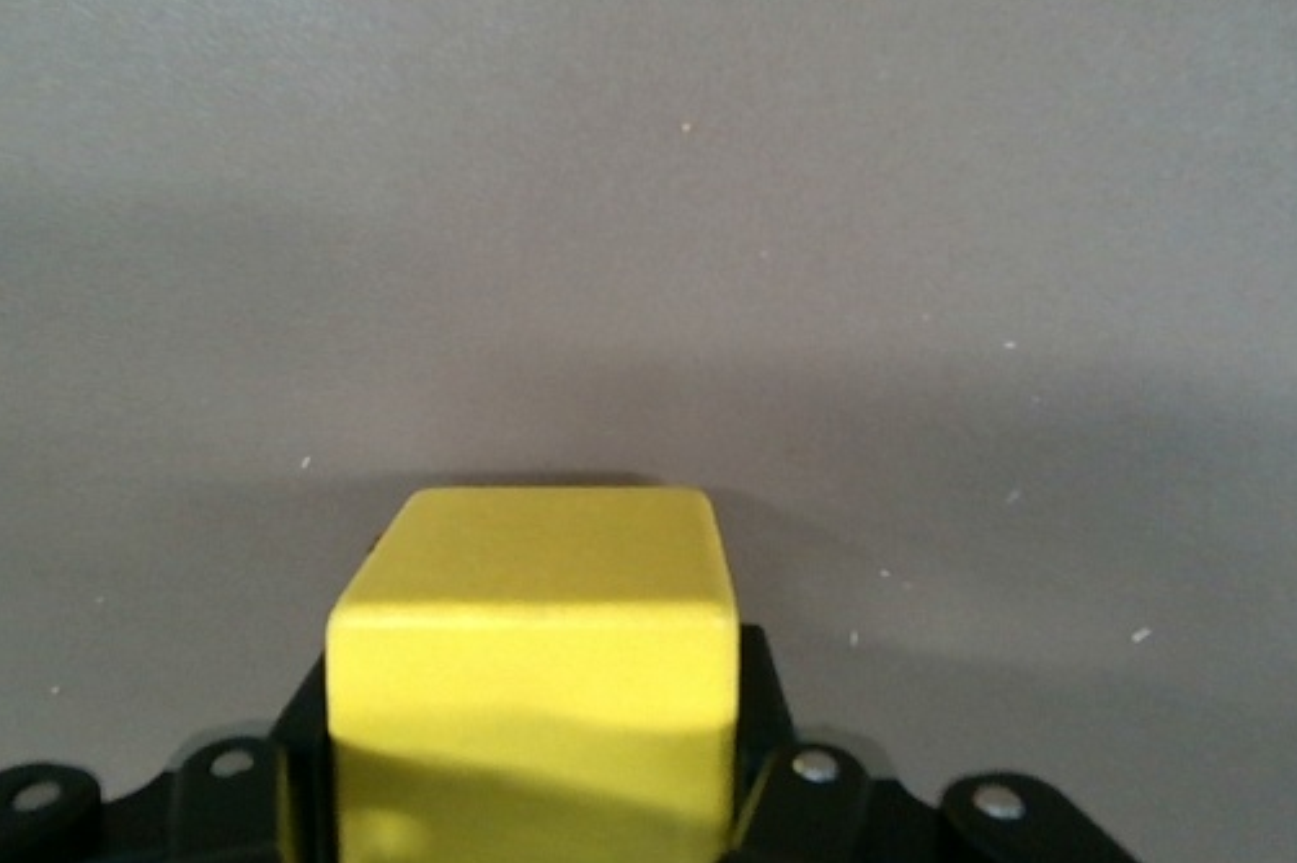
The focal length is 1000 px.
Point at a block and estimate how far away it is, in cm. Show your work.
Pixel: (533, 642)
Edge pixels: (329, 710), (735, 710)
Size in the image = 735 - 329 = 406 px
Actual size ~ 5.0 cm
Distance = focal length * actual size / size in the image = 1000 * 5.0 / 406 = 12.3 cm
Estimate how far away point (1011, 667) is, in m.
0.177
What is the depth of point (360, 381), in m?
0.174
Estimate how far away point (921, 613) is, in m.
0.176
